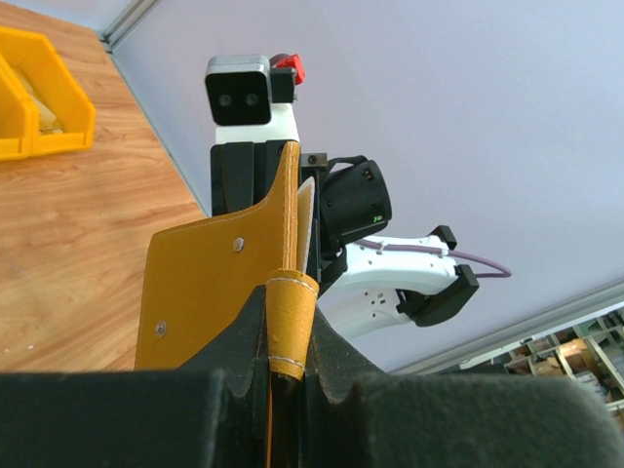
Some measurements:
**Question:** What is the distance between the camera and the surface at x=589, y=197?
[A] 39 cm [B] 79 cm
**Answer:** [B]

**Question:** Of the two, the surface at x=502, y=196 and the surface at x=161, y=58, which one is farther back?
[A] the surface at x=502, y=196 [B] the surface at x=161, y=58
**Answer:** [B]

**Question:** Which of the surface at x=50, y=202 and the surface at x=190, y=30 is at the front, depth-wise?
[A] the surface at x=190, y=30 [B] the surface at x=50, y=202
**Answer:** [B]

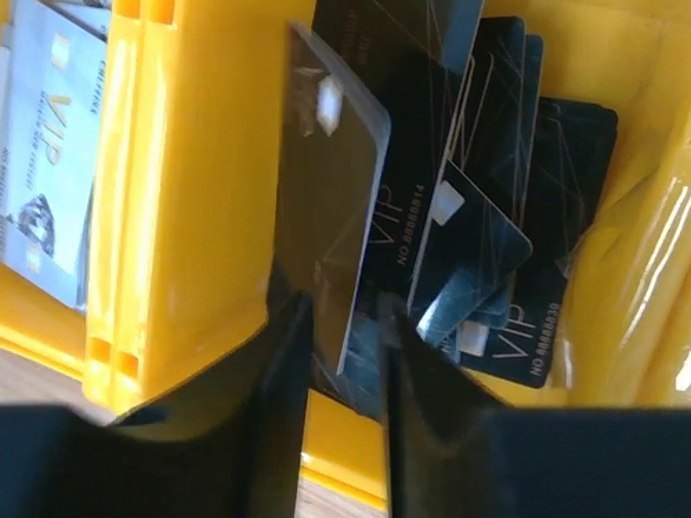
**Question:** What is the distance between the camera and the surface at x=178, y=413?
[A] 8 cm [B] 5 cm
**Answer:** [A]

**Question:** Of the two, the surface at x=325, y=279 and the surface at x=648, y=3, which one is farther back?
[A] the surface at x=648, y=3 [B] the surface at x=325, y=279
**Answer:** [B]

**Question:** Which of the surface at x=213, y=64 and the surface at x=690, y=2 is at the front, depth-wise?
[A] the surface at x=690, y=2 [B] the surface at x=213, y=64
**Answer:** [A]

